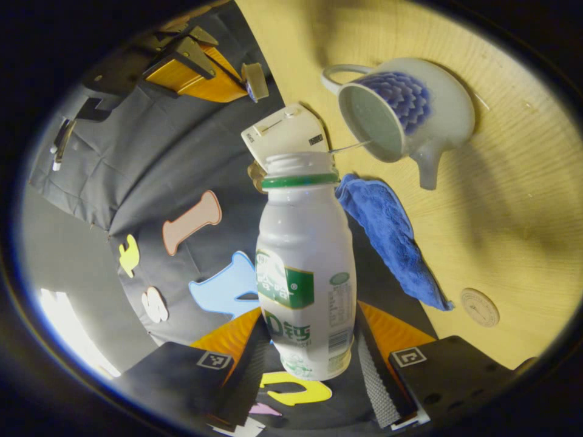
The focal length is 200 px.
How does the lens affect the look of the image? It gives a curved, fisheye-style view with dark, rounded corners.
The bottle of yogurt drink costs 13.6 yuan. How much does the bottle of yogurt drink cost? It costs 13.6 yuan.
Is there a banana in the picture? No, there is no banana in the picture.
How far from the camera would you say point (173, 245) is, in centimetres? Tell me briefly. 66.6 cm.
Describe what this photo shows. A gripper holds a white plastic bottle with a green band near its neck. Around it are a pale teapot-like vessel with a blue pattern, a blue cloth and some colourful flat cut-out shapes. Part of the background is a light wood surface and part is dark fabric.
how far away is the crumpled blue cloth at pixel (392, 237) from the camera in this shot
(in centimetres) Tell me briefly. Roughly 32.6 cm.
